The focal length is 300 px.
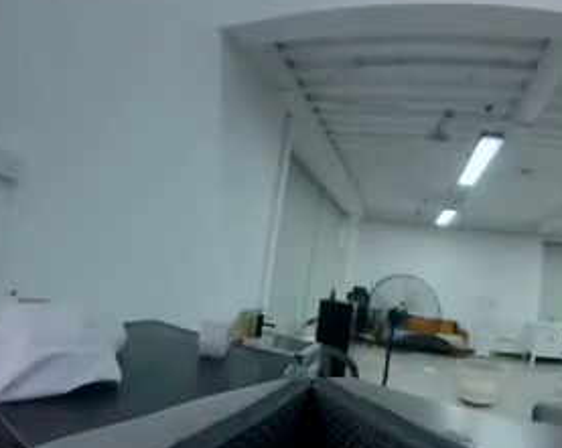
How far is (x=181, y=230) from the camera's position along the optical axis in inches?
63.32

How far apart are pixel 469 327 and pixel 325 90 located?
5.138 m

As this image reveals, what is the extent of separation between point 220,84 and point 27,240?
134.9cm

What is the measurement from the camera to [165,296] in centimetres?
151.7

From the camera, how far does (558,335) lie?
14.525 feet

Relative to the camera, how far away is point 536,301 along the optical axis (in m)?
4.697

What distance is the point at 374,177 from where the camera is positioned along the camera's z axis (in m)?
4.588

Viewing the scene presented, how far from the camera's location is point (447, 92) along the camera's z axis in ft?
7.304

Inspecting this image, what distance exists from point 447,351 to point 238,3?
6173 mm

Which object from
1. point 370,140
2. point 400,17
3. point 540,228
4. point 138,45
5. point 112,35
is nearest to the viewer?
point 112,35

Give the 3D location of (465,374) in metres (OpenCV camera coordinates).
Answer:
(2.246, 1.858, 3.169)

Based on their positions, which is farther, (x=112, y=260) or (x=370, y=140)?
(x=370, y=140)

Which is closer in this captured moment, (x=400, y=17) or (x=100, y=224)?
(x=100, y=224)

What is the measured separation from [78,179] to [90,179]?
5.1cm

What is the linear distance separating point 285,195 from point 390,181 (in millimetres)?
2157

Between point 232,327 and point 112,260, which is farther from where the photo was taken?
point 112,260

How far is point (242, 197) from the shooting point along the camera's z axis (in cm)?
215.3

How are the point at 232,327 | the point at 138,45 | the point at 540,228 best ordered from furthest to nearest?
the point at 540,228
the point at 138,45
the point at 232,327

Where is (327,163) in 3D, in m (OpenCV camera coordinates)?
(0.605, -0.799, 3.934)

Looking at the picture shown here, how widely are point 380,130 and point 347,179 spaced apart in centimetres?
163.2

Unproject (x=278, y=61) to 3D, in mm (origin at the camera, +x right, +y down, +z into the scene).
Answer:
(-27, -1253, 2216)

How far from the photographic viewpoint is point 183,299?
1651 millimetres

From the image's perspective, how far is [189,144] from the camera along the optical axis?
5.242 feet
